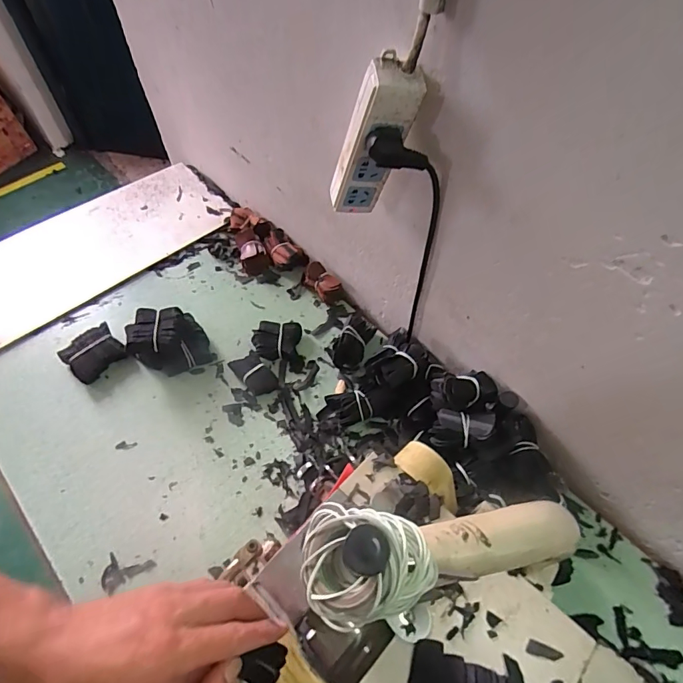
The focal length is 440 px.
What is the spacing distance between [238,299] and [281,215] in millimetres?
167

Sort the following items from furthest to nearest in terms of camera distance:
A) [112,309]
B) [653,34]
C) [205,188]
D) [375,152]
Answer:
[205,188], [112,309], [375,152], [653,34]

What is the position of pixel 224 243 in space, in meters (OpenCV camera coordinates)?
(-0.218, -0.181, 0.815)

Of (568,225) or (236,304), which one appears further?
(236,304)

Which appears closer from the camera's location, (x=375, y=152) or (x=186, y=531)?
(x=375, y=152)

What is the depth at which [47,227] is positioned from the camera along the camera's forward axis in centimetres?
82.3

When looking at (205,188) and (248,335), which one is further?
(205,188)

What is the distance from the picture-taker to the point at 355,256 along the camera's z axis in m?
0.672

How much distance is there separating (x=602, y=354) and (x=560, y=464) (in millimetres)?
220

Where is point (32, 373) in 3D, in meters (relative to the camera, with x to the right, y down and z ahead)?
(-0.457, 0.047, 0.650)

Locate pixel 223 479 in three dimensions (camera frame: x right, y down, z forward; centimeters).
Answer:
(-15.5, 18.1, 57.6)

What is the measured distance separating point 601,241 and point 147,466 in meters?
0.579

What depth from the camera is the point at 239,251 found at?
0.776 metres

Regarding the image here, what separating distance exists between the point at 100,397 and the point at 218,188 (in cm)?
47.9

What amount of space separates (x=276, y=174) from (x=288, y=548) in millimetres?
555

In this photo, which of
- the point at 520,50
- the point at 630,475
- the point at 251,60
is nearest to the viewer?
the point at 520,50

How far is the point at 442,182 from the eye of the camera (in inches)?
18.33

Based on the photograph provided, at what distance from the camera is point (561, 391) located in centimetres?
52.1

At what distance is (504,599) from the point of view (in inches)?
15.37

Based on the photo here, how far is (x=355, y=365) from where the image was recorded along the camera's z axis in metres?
0.672

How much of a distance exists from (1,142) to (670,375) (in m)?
2.712

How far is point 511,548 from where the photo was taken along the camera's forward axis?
0.313m

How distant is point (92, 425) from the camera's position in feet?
2.006
